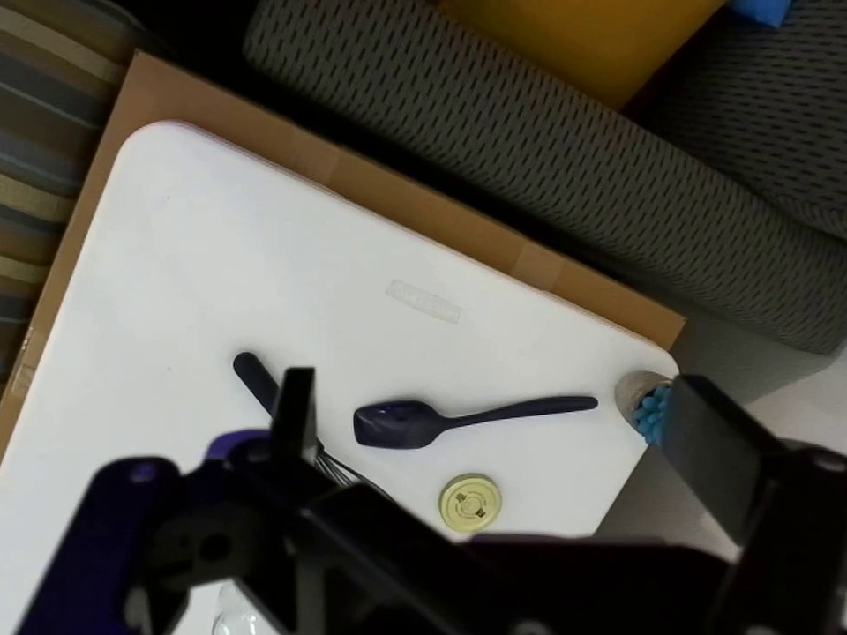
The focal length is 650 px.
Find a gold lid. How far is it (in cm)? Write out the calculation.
Location: (472, 496)
Edges: (439, 503), (500, 503)
Span in the image = 500 - 439 = 61 px
Actual span: about 6.6 cm
Depth = focal length * actual span / span in the image = 650 * 6.6 / 61 = 70.3 cm
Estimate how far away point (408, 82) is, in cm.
62.0
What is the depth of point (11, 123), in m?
0.58
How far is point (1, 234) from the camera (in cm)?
60.6
